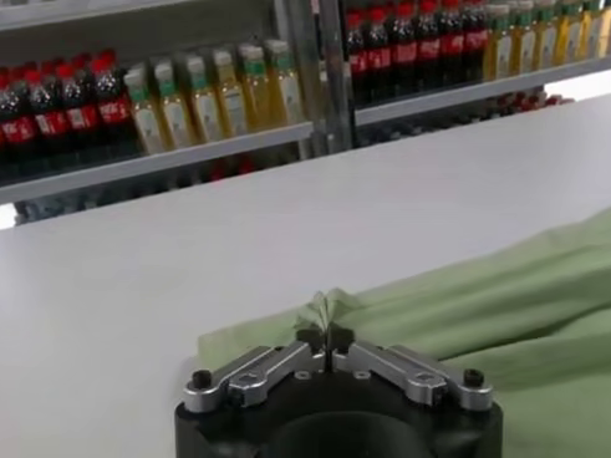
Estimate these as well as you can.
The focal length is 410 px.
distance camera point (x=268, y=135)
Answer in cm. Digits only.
106.0

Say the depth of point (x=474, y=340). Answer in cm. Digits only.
25.8

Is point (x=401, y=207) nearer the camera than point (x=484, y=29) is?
Yep

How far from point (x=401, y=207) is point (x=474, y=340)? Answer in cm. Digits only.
18.1

